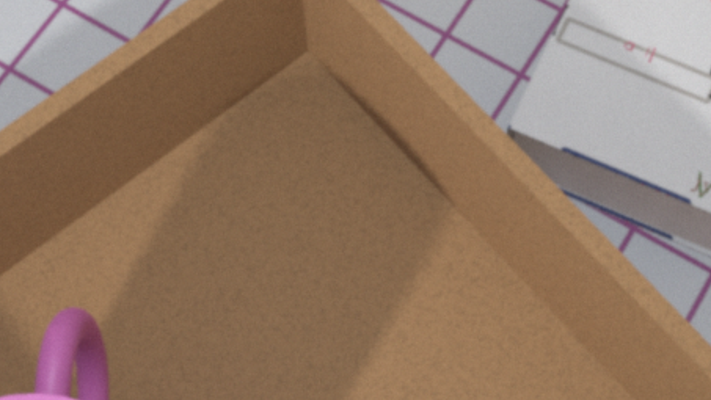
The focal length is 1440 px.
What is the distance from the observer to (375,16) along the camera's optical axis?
0.470 metres

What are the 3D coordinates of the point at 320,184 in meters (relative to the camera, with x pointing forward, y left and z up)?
(0.526, 0.012, 0.006)

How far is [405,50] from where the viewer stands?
1.524 feet

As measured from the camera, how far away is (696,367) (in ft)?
1.396

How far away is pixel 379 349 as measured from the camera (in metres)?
0.502

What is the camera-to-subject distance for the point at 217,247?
51.7 cm

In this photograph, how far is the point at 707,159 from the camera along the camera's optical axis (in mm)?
491

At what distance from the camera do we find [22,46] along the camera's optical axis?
553 mm

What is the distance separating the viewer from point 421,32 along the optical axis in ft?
1.812

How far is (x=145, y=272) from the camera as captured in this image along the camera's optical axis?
514mm
